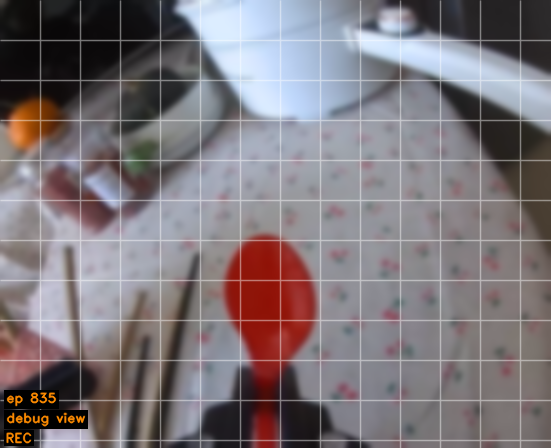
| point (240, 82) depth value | 365mm |
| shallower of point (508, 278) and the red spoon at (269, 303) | The red spoon at (269, 303) |
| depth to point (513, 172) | 593mm |
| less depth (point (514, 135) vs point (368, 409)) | Point (368, 409) |
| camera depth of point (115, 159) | 359mm |
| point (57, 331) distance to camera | 337mm |
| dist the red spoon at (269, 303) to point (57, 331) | 353mm |
